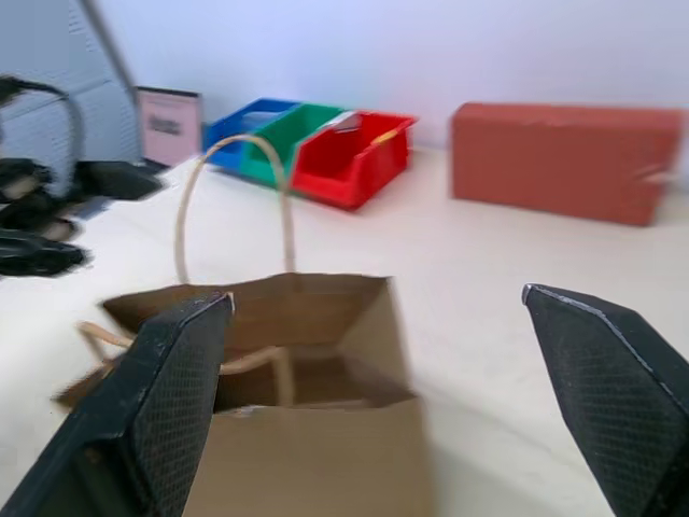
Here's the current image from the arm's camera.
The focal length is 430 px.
Q: How far is the spot at [97, 26] from where the picture was taken in centimetres? Roughly is fine. Number only.
A: 112
Q: How far off is the spot at [128, 46] from whoever took this picture in centimetres? Roughly is fine. Number only.
A: 109
Q: Please tell me the depth of the spot at [573, 411] as seen from the camera. Measure in centimetres. Roughly is fine. Number only.
A: 8
Q: What margin of depth does the spot at [152, 176] have over the spot at [139, 423] in centimetres? Roughly is fine. Number only.
A: 22
Q: camera to the spot at [60, 262] distance pls
Measure in centimetres. Roughly is fine. Number only.
A: 23
Q: So how far away from us is the spot at [650, 196] in this picture in centimetres? Roughly is fine. Number only.
A: 46
